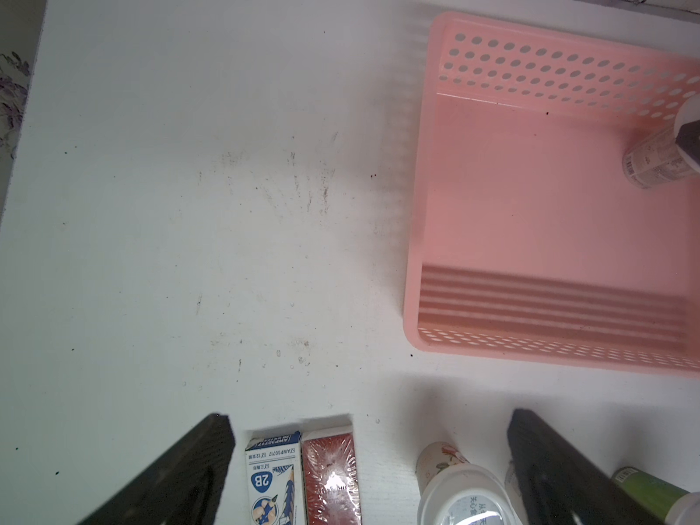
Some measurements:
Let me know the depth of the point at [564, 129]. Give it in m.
Roughly 0.306m.

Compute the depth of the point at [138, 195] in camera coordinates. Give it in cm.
Depth: 30.3cm.

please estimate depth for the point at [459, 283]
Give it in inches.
Its depth is about 11.5in.

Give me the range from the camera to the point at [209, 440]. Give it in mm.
Approximately 87mm.

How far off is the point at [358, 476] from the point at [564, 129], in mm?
400mm

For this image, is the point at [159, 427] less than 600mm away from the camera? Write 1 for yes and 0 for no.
1

